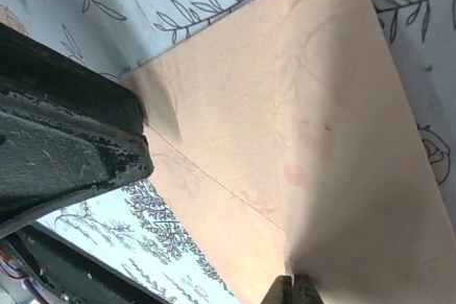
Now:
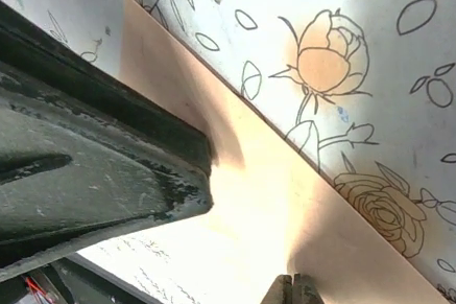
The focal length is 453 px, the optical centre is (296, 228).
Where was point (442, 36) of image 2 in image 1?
out of view
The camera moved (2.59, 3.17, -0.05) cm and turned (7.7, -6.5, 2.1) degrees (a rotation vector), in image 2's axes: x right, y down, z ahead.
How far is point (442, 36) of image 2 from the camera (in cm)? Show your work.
In image 1: out of view, so can't triangulate
Depth by eye ~ 7.5 cm
